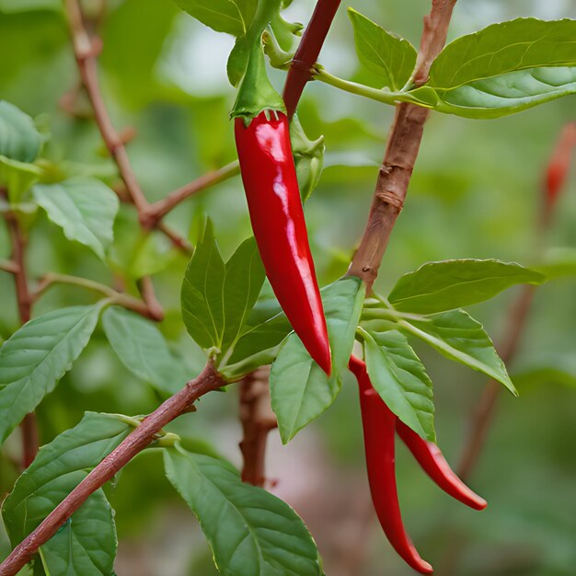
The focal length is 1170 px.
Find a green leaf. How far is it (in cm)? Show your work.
Location: (305, 373)
Edge pixels: (282, 441), (356, 279)
Apparent size = √((356 - 282)² + (441 - 279)²) = 178 px
Real size ≈ 4.6 cm
Distance = focal length × real size / apparent size = 1170 × 4.6 / 178 = 30.2 cm
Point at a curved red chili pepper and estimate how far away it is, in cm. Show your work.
Location: (282, 226)
Edge pixels: (255, 118), (328, 374)
Apparent size = √((328 - 255)² + (374 - 118)²) = 266 px
Real size ≈ 6.9 cm
Distance = focal length × real size / apparent size = 1170 × 6.9 / 266 = 30.3 cm
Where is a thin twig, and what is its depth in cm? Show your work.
Location: (25, 317)
Edge pixels: (16, 214), (30, 463)
Apparent size = √((30 - 16)² + (463 - 214)²) = 249 px
Real size ≈ 9.0 cm
Distance = focal length × real size / apparent size = 1170 × 9.0 / 249 = 42.3 cm
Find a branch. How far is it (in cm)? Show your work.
Location: (494, 385)
Edge pixels: (463, 479), (529, 284)
Apparent size = √((529 - 463)² + (479 - 284)²) = 206 px
Real size ≈ 10.1 cm
Distance = focal length × real size / apparent size = 1170 × 10.1 / 206 = 57.4 cm
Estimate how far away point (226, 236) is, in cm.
59.8
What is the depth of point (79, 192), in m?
0.386
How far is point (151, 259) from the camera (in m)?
0.436
